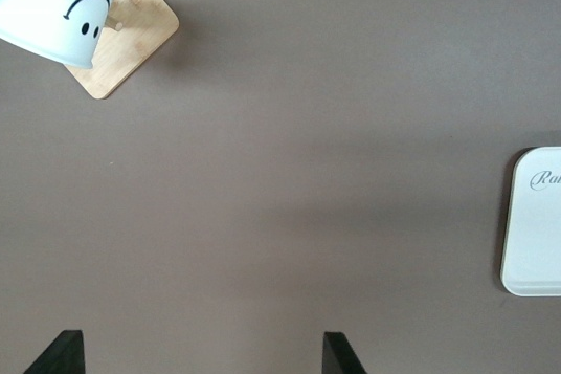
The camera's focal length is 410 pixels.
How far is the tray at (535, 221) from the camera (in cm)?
61.2
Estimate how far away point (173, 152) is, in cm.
59.0
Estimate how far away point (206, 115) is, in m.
0.576
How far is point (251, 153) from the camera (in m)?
0.584
